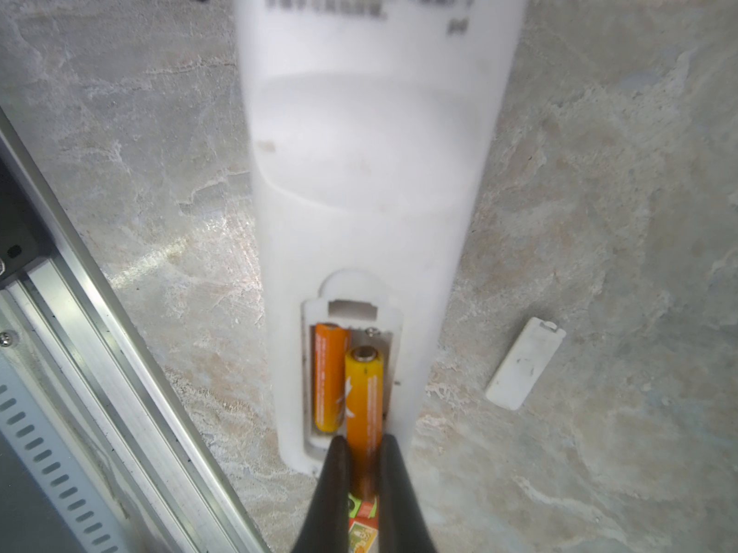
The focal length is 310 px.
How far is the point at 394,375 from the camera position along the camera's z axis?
0.275 feet

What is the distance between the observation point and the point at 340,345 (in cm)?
8.2

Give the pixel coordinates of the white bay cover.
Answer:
[526,364]

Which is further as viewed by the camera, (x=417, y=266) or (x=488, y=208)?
(x=488, y=208)

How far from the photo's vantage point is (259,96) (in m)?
0.057

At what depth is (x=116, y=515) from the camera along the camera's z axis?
0.235m

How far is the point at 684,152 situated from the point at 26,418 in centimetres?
47.2

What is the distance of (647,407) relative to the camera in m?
0.209

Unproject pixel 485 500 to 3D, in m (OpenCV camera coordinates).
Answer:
(0.083, 0.151, 0.224)

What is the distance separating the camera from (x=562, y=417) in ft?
0.696

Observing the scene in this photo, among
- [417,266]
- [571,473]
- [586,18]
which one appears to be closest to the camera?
[417,266]

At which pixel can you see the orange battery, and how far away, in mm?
(329, 378), 88 mm

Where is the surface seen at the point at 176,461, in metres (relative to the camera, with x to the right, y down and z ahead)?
(-0.144, 0.130, 0.229)

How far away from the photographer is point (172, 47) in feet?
0.603

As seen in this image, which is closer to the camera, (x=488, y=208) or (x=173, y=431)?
(x=488, y=208)

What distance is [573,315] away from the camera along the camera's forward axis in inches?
7.91

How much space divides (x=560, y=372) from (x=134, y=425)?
0.303 metres

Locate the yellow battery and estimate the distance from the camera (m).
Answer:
(364, 387), 0.082 m

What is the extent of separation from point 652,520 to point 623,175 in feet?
0.738

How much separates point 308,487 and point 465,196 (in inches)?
9.40
